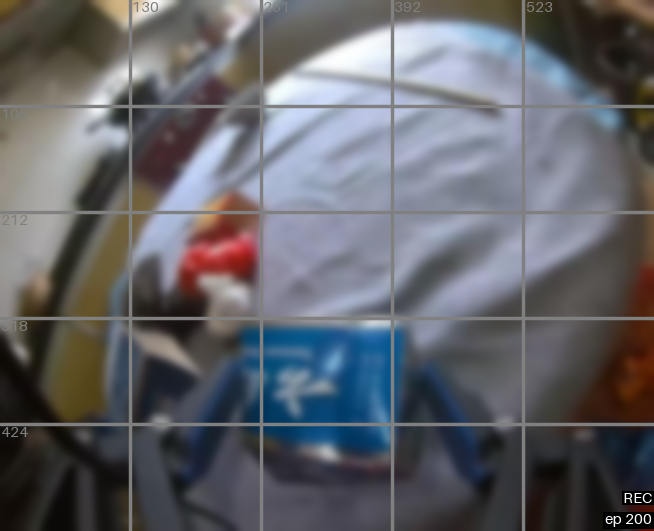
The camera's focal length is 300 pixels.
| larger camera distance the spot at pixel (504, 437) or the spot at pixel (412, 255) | the spot at pixel (412, 255) |
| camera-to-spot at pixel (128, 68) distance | 1165 mm |
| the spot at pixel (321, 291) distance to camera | 223 mm |
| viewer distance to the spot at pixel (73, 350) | 482 mm |
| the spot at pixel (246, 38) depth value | 1136 mm |
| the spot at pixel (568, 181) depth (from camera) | 136 mm |
